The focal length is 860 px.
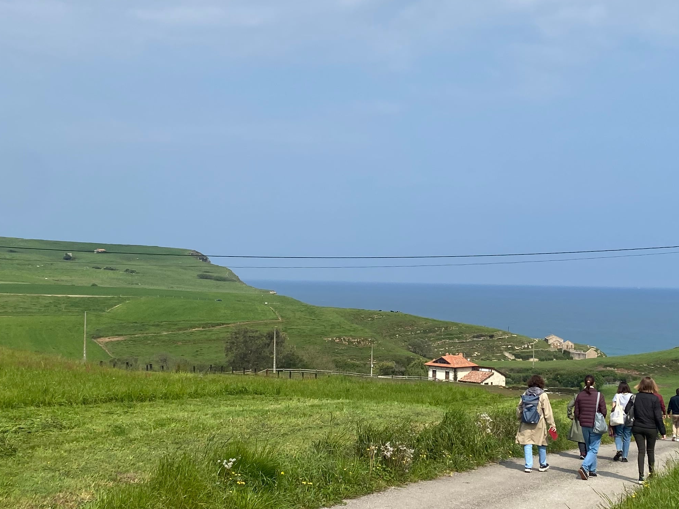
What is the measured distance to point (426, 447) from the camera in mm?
15041

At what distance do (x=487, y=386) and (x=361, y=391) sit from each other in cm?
1362

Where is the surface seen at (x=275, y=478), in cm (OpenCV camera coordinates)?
(-82, 294, 1102)

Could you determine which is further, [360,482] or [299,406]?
[299,406]

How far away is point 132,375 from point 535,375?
1864 cm

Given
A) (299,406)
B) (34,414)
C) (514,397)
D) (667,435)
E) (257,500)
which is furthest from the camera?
(514,397)

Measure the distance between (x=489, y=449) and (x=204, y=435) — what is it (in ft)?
18.3

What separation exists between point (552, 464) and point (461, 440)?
209 cm

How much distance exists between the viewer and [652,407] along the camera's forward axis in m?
15.0

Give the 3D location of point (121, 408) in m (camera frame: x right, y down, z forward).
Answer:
(-5.58, 4.00, 22.08)

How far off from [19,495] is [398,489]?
536 centimetres

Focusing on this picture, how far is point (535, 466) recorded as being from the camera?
52.4ft

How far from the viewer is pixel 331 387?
34066 millimetres

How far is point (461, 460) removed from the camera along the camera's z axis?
15230mm

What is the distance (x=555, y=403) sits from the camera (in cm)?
3642

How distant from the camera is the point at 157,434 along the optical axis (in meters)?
16.6

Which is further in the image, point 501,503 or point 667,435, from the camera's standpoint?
point 667,435

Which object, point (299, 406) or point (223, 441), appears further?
point (299, 406)

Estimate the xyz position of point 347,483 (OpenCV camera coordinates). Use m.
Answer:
(0.12, 3.30, 12.04)

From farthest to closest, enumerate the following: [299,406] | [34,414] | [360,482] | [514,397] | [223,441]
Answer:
[514,397]
[299,406]
[34,414]
[223,441]
[360,482]

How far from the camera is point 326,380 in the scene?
40312 mm

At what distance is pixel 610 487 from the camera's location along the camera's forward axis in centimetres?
1370

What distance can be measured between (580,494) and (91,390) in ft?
52.5
